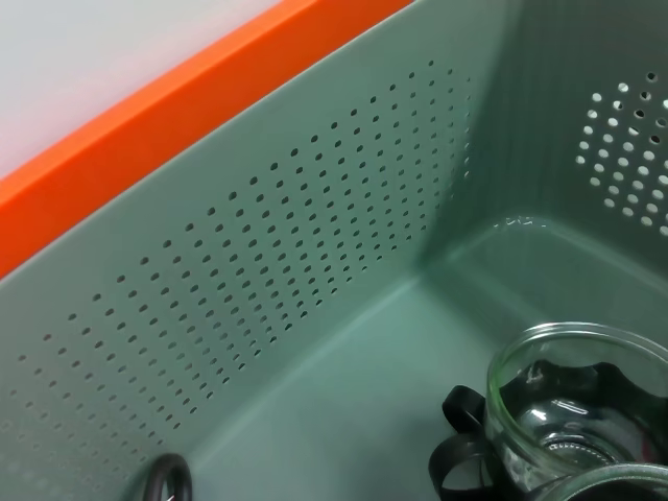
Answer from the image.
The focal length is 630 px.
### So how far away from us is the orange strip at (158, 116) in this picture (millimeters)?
193mm

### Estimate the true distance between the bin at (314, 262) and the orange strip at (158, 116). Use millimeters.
121mm

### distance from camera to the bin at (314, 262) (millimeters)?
296mm

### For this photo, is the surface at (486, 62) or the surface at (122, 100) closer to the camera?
the surface at (122, 100)

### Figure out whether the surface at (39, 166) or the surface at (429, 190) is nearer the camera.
the surface at (39, 166)

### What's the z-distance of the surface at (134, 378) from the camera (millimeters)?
258mm

